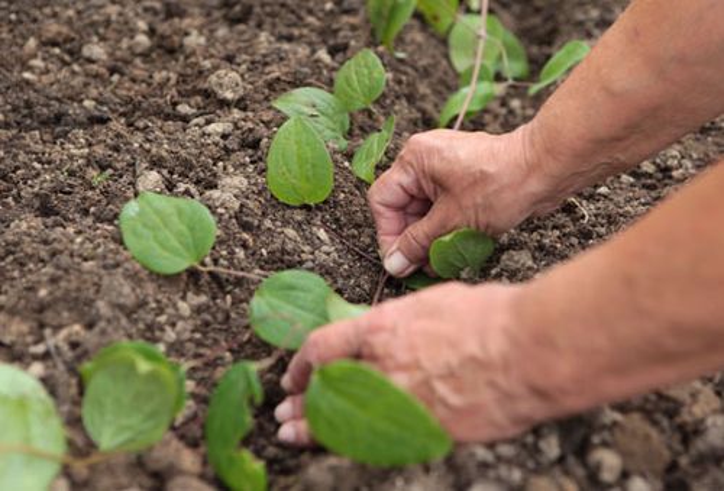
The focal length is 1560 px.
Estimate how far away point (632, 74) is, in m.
0.767
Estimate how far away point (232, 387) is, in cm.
70.5
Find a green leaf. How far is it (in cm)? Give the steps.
Location: (371, 417)
Edge pixels: (307, 388), (445, 454)
Size in the image = sqrt((445 - 307)**2 + (454 - 388)**2) = 153 px
True size ~ 6.5 cm
Depth = focal length * true size / size in the image = 1560 * 6.5 / 153 = 66.3 cm
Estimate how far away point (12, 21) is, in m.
0.983
